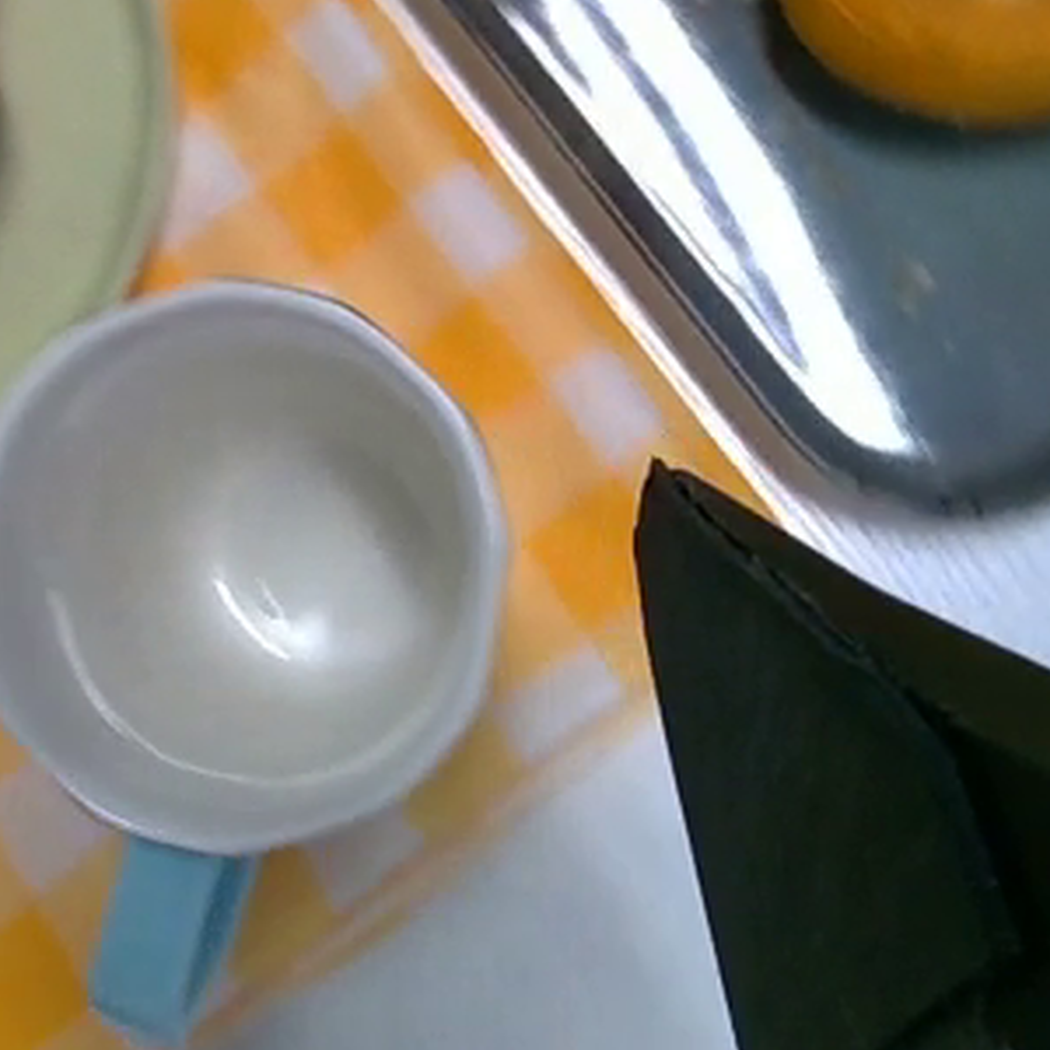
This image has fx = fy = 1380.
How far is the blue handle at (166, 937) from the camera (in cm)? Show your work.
Actual span ~ 3.0 cm
Edge pixels: (137, 1036), (192, 852)
Span in the image = sqrt((192 - 137)**2 + (1036 - 852)**2) = 192 px
Distance from the camera = focal length * actual span / span in the image = 1380 * 3.0 / 192 = 21.6 cm
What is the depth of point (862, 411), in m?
0.29
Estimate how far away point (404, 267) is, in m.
0.31
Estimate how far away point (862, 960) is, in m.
0.09
